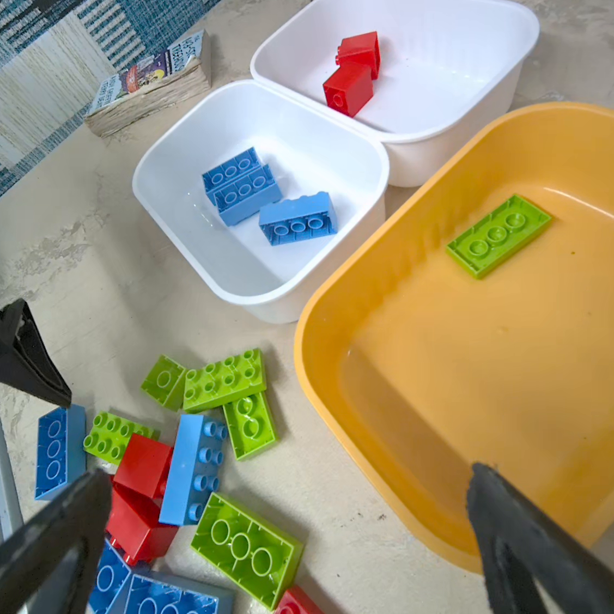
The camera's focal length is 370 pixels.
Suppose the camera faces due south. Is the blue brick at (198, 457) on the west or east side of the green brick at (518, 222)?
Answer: east
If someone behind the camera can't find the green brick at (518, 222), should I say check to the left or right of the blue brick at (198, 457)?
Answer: right
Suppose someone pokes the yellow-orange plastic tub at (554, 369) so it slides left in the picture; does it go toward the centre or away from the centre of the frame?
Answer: toward the centre
